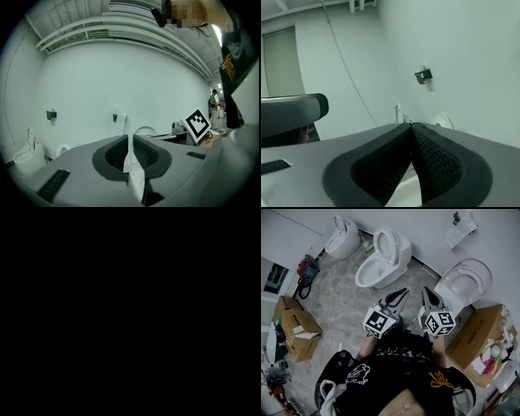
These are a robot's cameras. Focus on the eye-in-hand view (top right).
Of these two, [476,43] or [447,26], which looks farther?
[447,26]

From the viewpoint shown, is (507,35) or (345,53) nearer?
(507,35)

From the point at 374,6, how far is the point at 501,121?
2624 millimetres

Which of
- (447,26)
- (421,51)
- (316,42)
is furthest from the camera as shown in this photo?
(316,42)

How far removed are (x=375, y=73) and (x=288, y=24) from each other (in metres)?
1.824

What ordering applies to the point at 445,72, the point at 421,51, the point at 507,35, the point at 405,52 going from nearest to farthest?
the point at 507,35, the point at 445,72, the point at 421,51, the point at 405,52

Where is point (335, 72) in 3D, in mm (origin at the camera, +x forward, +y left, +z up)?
(2203, 926, 477)

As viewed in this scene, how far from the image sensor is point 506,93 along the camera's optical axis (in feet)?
2.016

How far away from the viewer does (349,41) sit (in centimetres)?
218.4

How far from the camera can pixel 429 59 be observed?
1222 millimetres

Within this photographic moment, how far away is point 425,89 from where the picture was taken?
1.553 meters

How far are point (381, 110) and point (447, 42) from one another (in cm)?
172.9

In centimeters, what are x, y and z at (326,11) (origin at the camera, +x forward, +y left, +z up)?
(201.1, 123.1, 154.7)

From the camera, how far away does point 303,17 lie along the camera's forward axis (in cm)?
196.6

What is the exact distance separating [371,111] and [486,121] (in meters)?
1.826

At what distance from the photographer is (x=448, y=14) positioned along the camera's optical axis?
2.444ft

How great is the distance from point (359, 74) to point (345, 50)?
0.491 m

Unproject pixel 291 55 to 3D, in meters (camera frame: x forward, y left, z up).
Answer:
(2.032, 1.707, 0.684)

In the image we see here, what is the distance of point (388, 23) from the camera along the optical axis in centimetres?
188.5

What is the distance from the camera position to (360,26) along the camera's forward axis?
85.69 inches

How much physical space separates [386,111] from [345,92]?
74.9 cm

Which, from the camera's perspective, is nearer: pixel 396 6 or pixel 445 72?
pixel 445 72

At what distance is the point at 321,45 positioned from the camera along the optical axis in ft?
6.899
